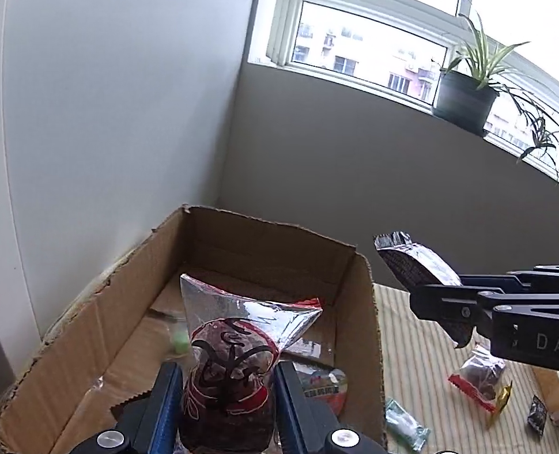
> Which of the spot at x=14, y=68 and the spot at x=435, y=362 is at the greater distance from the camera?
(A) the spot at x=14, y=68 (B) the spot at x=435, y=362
B
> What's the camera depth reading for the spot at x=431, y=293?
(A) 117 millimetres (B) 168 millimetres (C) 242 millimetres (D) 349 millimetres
B
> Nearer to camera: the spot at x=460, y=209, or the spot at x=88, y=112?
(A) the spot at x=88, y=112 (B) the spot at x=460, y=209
A
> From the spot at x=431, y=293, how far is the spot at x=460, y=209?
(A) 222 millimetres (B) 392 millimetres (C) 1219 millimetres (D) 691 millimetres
D
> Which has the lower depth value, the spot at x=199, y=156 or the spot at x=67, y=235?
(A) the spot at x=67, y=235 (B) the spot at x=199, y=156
A
